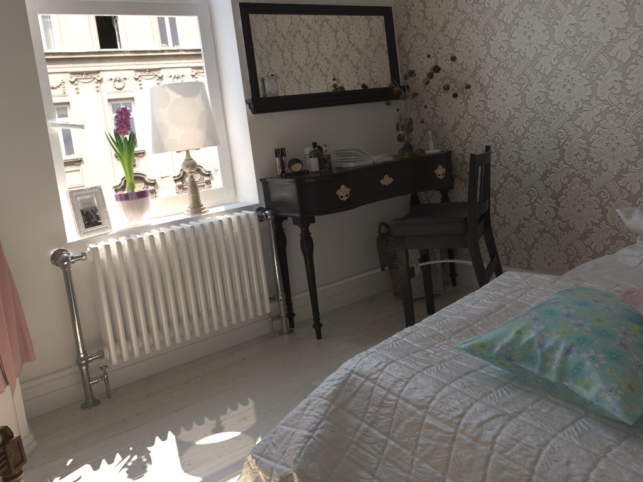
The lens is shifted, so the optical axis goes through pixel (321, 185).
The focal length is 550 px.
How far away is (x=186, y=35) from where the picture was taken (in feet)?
9.70

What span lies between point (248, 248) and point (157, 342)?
0.60m

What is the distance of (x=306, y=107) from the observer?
121 inches

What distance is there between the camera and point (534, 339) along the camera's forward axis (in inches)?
41.1

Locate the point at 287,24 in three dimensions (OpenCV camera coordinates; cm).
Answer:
(-19, -87, 302)

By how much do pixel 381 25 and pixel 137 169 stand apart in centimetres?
169

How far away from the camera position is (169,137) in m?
2.63

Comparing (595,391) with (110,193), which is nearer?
(595,391)

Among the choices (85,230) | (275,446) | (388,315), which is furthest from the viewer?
(388,315)

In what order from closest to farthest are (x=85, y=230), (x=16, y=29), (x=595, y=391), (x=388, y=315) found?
(x=595, y=391), (x=16, y=29), (x=85, y=230), (x=388, y=315)

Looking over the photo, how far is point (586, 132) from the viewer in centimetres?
258

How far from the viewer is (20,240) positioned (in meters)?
2.30

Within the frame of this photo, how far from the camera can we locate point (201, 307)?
2586 mm

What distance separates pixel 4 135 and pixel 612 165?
8.61 feet

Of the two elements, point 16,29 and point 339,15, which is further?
point 339,15

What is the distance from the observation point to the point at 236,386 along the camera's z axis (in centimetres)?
237

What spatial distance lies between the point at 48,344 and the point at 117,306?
34 centimetres

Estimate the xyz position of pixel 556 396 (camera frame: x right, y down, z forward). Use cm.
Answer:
(43, 39, 101)

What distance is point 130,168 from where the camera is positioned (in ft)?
8.62

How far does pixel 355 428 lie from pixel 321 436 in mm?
77

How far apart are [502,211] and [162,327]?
6.11 feet

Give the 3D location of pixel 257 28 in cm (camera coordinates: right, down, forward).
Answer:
(-34, -82, 291)

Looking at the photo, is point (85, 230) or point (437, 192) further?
point (437, 192)
